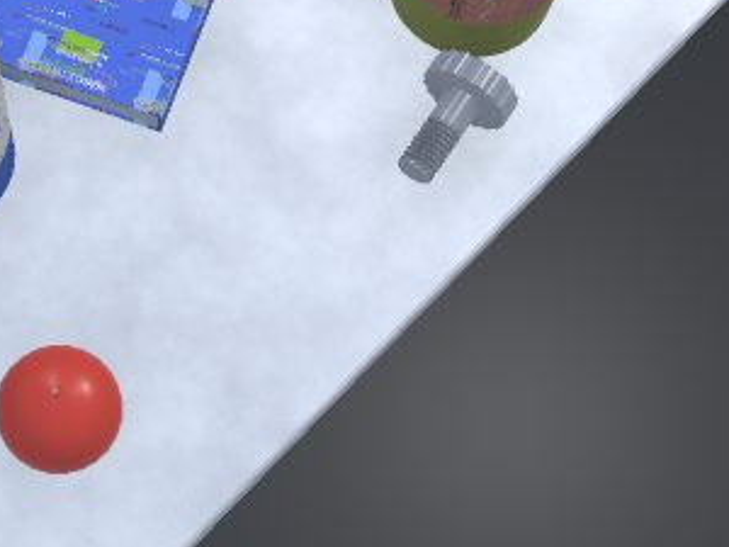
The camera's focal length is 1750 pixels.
**Question:** Find out if the bolt seen at (x=455, y=110) is farther than 40 cm from the camera
Write 1 for yes and 0 for no.
**Answer:** 1

**Question:** I need to know: is the point at (x=441, y=105) over 40 cm from the camera? Write 1 for yes and 0 for no.
**Answer:** 1

**Question:** What is the depth value of the point at (x=450, y=54) (cm)? Leave out the unit.
**Answer:** 89.6

